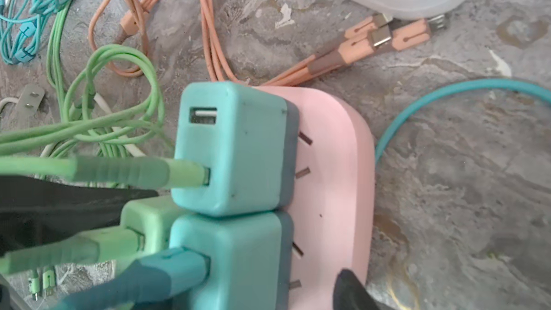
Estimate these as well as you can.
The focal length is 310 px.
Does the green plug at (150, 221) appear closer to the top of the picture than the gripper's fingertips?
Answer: Yes.
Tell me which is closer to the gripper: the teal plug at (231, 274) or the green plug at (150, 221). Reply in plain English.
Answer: The teal plug is closer.
